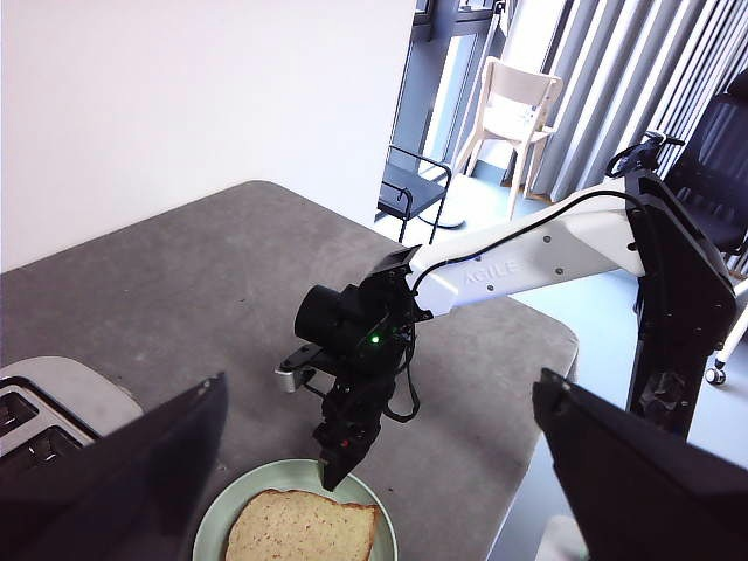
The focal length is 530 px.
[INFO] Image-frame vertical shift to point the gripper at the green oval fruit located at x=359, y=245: no green oval fruit visible
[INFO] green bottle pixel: no green bottle visible
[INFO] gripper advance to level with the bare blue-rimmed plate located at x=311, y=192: no bare blue-rimmed plate in view
